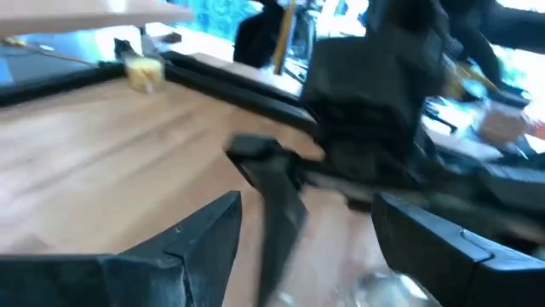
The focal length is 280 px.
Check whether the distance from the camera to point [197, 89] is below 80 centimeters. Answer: yes
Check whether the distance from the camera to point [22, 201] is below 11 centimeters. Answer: no
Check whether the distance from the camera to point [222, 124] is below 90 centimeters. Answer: yes
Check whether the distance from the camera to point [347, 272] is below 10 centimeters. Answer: no
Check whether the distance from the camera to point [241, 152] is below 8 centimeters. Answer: no
